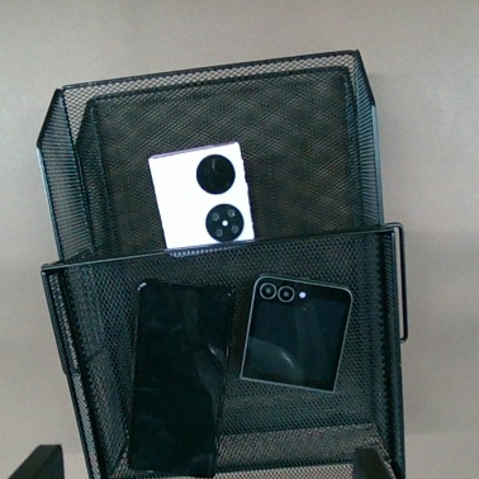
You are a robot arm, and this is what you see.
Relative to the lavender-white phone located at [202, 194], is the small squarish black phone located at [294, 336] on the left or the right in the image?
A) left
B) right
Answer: B) right
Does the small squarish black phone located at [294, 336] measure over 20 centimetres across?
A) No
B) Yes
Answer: A) No
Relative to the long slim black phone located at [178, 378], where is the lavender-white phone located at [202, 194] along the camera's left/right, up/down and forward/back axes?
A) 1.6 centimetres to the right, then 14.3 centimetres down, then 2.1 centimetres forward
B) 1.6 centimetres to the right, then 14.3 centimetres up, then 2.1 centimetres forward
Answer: B) 1.6 centimetres to the right, then 14.3 centimetres up, then 2.1 centimetres forward
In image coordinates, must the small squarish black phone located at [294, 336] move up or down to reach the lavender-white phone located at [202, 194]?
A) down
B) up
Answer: B) up
